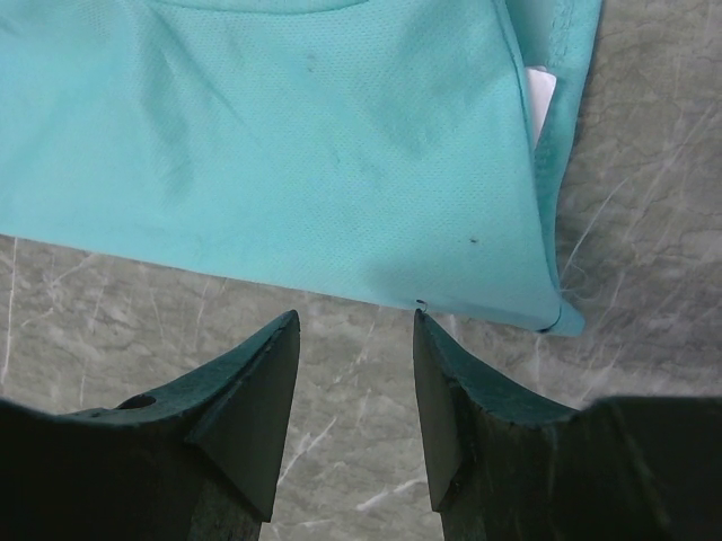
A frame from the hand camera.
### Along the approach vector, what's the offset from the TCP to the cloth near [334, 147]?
Around 67 mm to go.

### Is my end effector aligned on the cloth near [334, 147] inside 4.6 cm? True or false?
True.

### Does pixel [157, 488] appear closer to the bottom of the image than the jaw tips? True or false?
True.

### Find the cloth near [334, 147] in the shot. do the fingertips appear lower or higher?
In the shot, the fingertips appear lower than the cloth near [334, 147].

